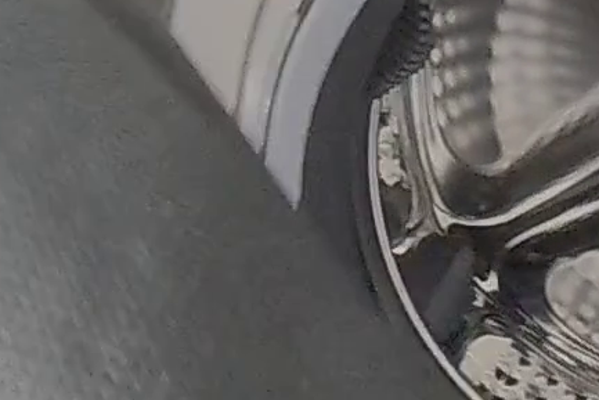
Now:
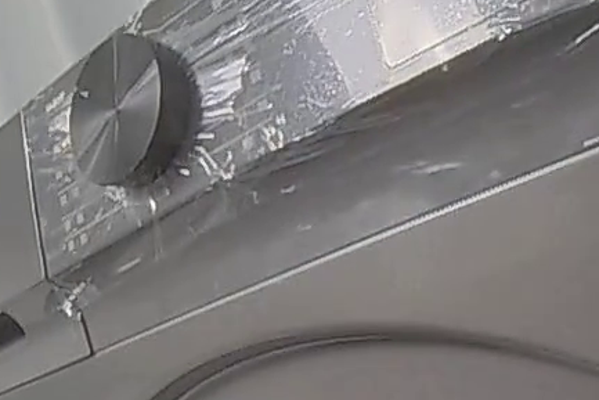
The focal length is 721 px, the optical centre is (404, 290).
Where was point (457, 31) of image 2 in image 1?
out of view
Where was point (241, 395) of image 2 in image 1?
out of view
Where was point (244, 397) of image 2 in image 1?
out of view
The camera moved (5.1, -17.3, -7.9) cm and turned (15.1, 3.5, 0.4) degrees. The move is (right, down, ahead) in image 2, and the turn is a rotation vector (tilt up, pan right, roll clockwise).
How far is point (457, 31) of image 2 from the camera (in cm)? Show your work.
In image 1: out of view, so can't triangulate
Depth ≈ 20.6 cm
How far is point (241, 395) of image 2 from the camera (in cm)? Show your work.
In image 1: out of view, so can't triangulate
Depth ≈ 29.9 cm
